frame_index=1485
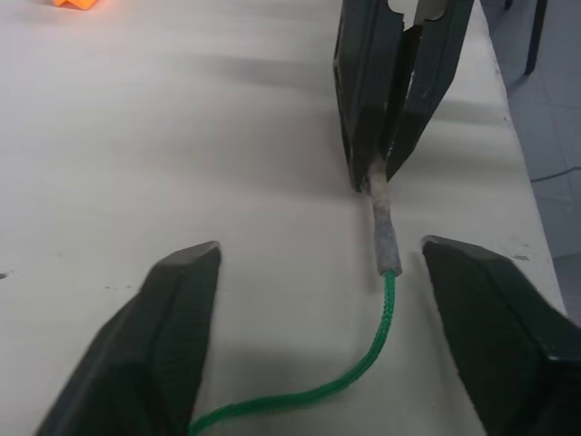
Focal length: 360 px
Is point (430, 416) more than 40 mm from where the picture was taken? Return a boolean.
true
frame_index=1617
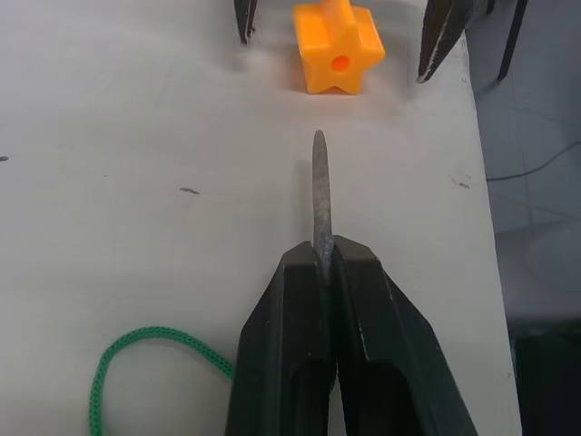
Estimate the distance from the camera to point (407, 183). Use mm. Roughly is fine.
129
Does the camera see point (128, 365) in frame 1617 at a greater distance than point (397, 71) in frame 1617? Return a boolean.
false
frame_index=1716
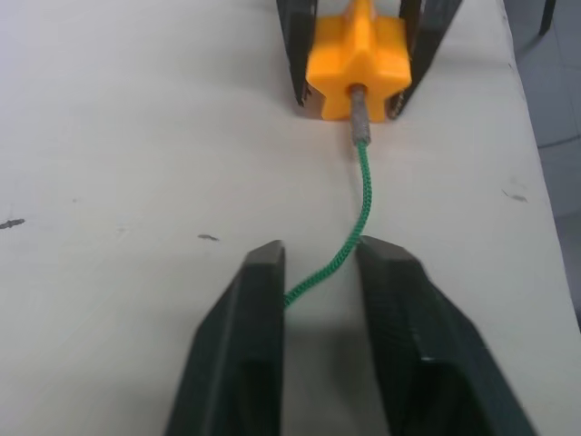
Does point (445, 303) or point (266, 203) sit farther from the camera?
point (266, 203)
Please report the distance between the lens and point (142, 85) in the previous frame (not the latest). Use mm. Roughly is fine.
141
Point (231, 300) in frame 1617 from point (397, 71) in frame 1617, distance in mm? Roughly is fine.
127
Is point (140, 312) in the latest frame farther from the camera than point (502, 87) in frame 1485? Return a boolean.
false
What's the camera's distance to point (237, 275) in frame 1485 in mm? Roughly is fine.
104
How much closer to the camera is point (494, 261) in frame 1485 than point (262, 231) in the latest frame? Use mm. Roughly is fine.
33
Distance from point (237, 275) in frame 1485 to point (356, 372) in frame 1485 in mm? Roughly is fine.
42
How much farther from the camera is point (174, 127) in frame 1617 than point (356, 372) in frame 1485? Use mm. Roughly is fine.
40
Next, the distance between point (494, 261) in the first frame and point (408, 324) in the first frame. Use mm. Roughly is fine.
32
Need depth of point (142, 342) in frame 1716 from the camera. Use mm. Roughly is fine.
94
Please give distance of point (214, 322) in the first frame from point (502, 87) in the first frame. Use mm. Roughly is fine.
156
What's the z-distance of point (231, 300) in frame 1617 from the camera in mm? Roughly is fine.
100
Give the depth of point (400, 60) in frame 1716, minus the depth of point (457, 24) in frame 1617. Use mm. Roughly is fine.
-22
